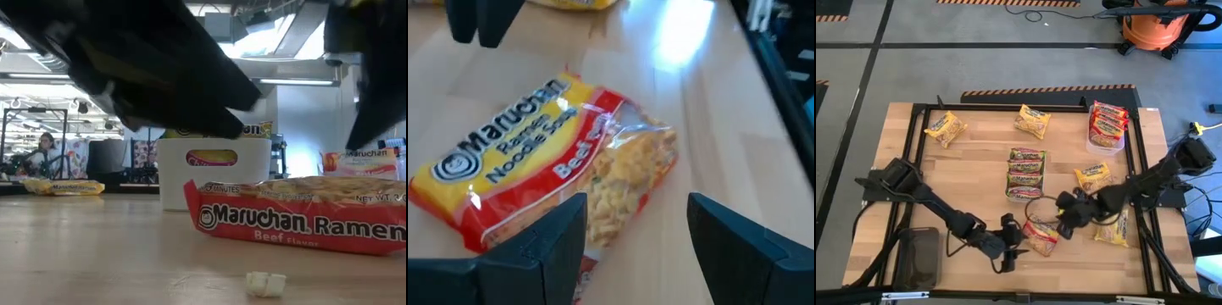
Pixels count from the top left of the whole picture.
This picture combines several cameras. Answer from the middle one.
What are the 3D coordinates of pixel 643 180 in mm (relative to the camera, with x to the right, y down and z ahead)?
(19, 16, 159)

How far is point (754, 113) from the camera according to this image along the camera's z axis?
0.253 metres

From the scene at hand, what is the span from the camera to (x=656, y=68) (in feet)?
0.896

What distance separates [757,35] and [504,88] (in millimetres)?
308

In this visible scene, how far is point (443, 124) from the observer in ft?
0.632

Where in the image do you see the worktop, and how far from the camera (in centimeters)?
(684, 34), 32.6 centimeters

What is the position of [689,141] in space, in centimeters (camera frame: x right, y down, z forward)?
(6.2, -0.9, 21.8)

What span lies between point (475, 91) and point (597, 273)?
0.547 ft

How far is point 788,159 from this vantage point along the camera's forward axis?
22.2cm

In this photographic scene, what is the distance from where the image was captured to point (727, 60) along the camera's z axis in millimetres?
305

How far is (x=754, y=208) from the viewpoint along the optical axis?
0.613ft

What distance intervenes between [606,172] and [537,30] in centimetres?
20.7

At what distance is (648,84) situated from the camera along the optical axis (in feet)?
0.840

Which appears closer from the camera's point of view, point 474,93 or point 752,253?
point 752,253

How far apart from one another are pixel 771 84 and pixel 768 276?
279 millimetres

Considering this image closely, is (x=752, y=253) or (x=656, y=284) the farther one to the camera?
(x=656, y=284)

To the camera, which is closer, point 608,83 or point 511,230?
point 511,230

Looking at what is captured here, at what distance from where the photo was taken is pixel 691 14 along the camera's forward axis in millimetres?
363
